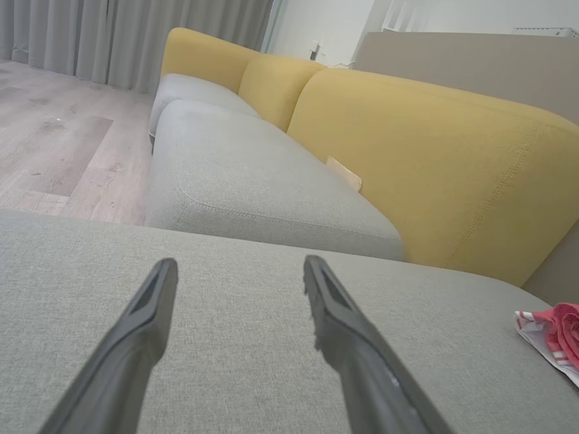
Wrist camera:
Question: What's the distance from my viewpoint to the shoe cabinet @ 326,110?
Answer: No shoe cabinet in this image.

